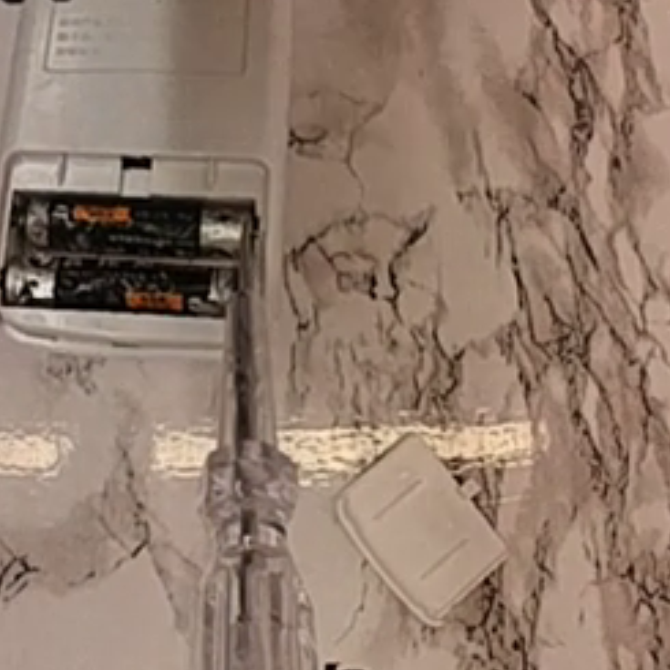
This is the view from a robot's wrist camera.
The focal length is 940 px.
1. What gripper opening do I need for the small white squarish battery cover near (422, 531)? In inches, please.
1.4 inches
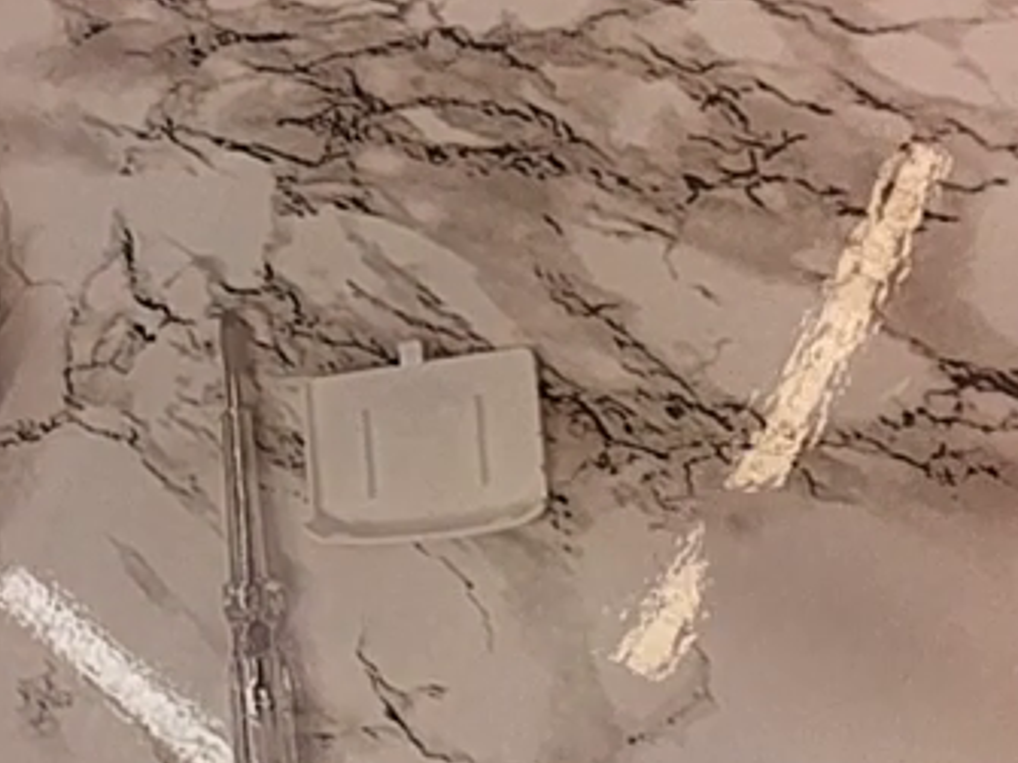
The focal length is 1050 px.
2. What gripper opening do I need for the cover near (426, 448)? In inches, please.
1.9 inches
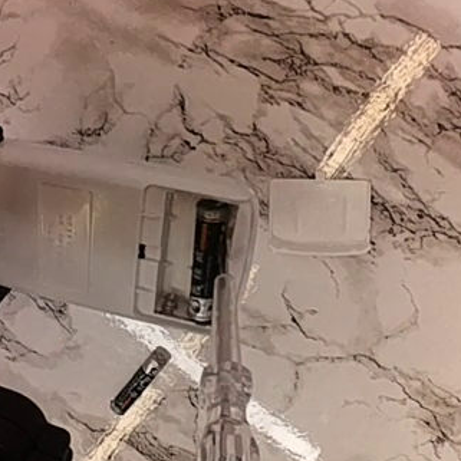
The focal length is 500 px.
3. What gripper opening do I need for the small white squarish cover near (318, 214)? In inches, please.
1.9 inches
